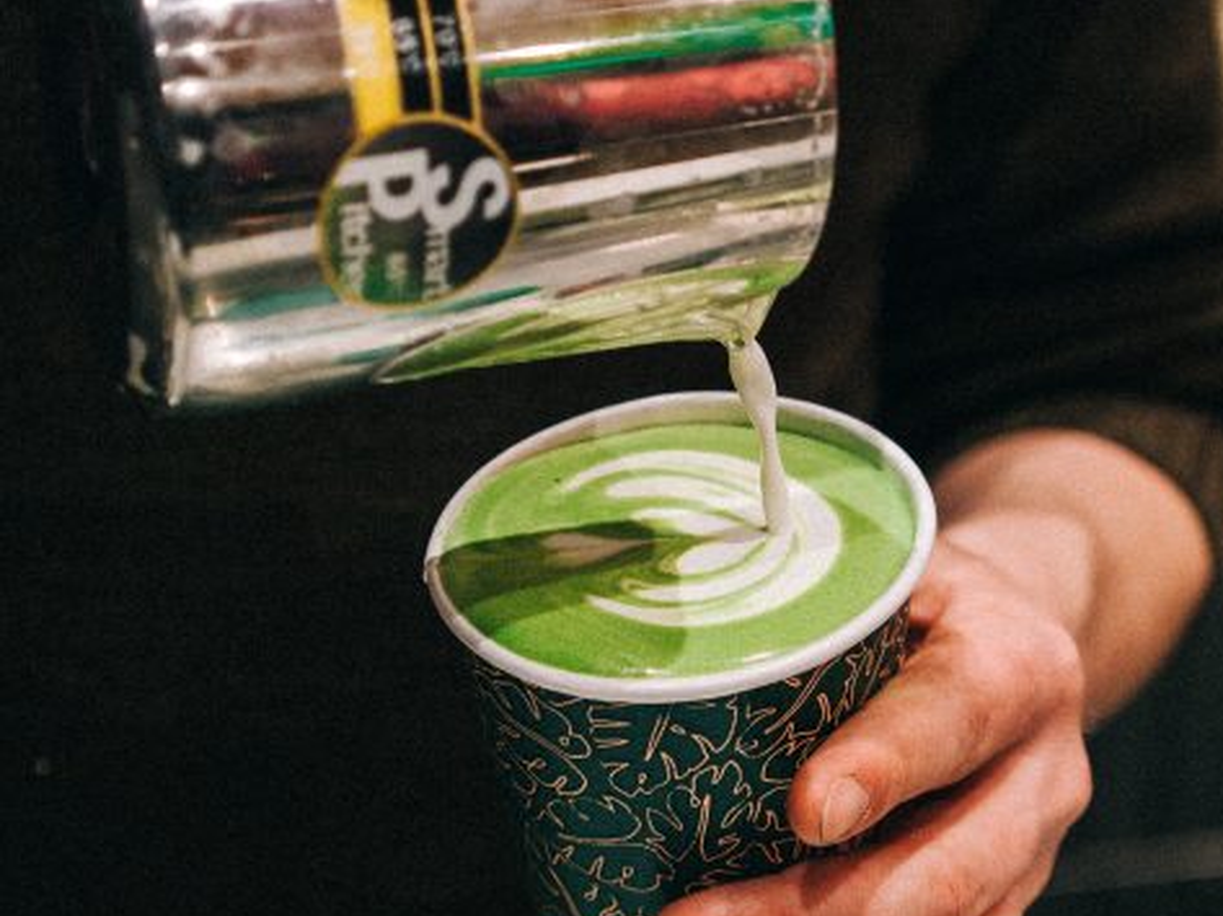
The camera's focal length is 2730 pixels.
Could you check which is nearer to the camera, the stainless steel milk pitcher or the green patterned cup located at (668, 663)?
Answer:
The stainless steel milk pitcher.
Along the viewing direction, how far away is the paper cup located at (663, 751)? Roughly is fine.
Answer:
Roughly 47 cm.
